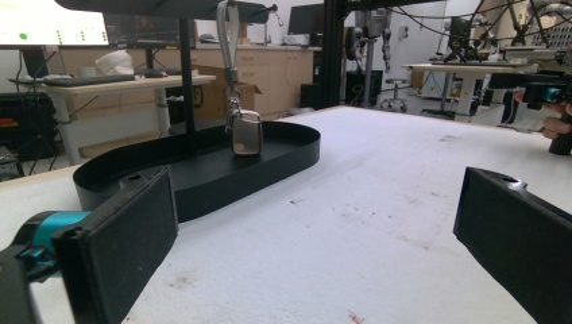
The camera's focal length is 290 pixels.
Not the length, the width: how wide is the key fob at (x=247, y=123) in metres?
About 0.038 metres.

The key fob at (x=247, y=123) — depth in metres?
About 0.378 metres.

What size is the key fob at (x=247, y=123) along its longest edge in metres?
About 0.060 metres.

